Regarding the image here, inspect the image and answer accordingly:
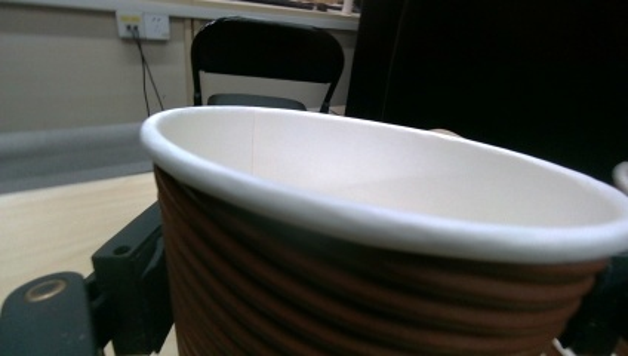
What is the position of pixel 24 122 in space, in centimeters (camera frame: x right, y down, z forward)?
(-102.9, -19.9, 113.3)

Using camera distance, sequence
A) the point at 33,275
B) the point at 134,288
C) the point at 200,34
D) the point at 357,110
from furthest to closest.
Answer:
the point at 357,110 → the point at 200,34 → the point at 33,275 → the point at 134,288

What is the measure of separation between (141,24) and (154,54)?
11.2 cm

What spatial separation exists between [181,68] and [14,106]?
0.569m

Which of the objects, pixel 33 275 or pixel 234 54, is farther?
pixel 234 54

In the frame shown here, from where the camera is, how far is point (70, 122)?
3.957 feet

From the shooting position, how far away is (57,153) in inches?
47.26

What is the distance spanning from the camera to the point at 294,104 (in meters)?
1.339

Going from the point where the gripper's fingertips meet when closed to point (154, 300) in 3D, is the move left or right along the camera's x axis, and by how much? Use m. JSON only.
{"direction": "left", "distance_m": 0.044}

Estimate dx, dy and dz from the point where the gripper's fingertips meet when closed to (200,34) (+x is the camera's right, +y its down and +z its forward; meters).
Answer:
(-0.309, -0.386, 0.731)

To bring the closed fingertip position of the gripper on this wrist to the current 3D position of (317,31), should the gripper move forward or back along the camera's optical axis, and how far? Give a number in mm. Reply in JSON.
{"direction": "forward", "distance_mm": 766}

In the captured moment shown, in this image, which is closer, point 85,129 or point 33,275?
point 33,275

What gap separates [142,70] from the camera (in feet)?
4.083

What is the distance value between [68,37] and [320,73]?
2.833 feet

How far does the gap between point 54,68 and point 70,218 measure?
1.125 meters

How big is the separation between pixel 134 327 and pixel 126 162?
1.467 metres

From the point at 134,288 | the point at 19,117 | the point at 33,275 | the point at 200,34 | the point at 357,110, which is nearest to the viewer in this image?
the point at 134,288

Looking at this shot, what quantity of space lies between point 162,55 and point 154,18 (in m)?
0.134

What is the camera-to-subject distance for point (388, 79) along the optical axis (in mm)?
1466

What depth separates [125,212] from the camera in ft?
1.038

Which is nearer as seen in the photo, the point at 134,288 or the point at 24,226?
the point at 134,288

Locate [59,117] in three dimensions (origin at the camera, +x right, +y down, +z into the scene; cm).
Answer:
(-94.3, -22.4, 118.2)

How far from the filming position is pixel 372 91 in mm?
1506

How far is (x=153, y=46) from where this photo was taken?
1.222 m

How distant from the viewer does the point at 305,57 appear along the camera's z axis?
948mm

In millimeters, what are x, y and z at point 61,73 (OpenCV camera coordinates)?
(-885, -367, 1116)

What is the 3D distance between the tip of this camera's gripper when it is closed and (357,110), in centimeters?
151.5
